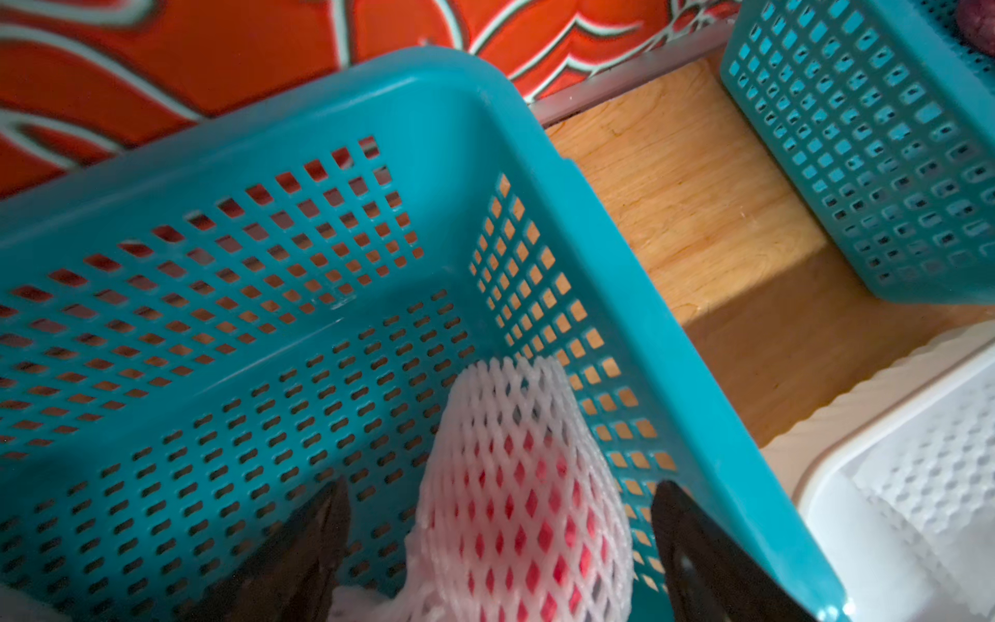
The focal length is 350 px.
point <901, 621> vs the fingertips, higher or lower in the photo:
lower
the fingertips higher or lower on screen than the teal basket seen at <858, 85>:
lower
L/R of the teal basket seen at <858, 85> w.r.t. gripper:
right
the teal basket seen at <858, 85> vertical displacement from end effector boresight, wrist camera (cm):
10.0 up
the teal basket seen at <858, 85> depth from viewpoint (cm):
17.7
